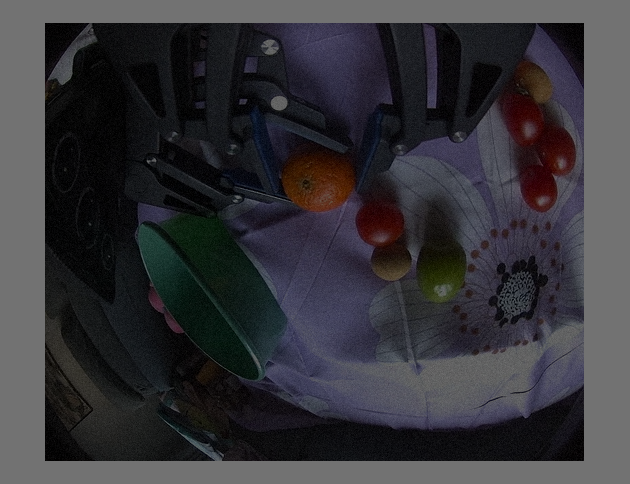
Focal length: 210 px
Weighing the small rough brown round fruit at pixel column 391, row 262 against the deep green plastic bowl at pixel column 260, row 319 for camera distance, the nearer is the small rough brown round fruit.
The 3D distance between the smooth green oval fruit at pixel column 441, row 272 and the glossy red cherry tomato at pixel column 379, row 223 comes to 4.5 centimetres.
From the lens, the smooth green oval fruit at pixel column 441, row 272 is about 9.6 centimetres away.
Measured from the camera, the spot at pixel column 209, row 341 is 23.8 centimetres away.
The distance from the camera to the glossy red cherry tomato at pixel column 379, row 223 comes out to 10.9 centimetres.
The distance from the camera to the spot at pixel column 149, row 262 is 20.1 centimetres.
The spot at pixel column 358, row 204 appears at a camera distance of 13.0 centimetres.
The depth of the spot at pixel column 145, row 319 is 50.4 centimetres.
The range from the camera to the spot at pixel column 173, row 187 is 10.8 centimetres.
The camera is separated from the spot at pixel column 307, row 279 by 14.6 centimetres.
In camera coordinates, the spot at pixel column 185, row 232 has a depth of 13.1 centimetres.
